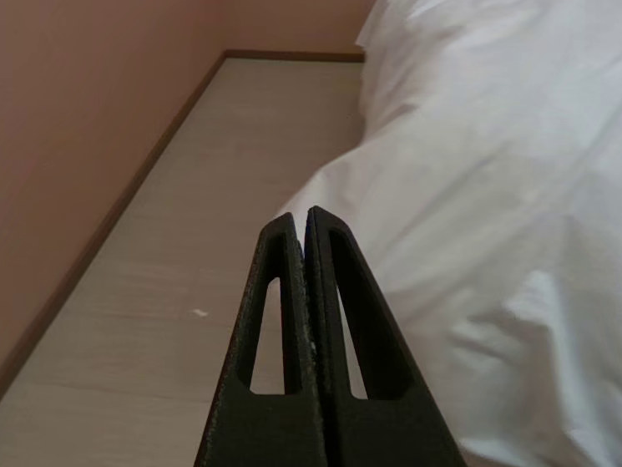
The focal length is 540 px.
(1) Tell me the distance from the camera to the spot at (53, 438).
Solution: The estimated depth of the spot at (53, 438) from the camera is 85.6 cm.
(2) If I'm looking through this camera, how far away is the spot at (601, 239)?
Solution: The camera is separated from the spot at (601, 239) by 55.5 cm.
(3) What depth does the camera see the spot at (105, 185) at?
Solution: The distance between the lens and the spot at (105, 185) is 139.1 cm.
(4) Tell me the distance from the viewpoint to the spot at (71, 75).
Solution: By my estimate, the spot at (71, 75) is 116.0 cm from the camera.
